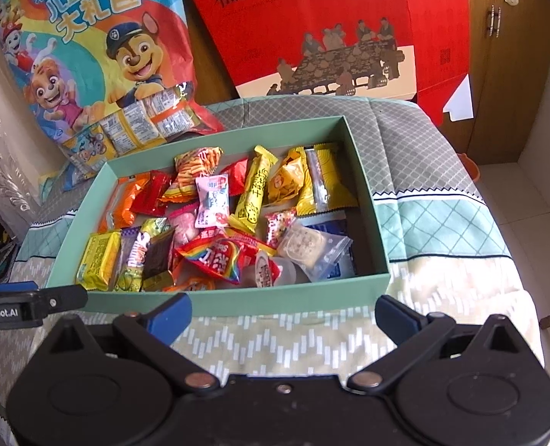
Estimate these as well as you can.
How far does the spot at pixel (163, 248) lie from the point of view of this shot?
about 11.4 inches

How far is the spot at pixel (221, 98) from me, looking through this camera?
about 21.0 inches

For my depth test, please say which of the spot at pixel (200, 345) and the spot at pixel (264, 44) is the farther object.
the spot at pixel (264, 44)

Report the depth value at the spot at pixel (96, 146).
about 18.0 inches

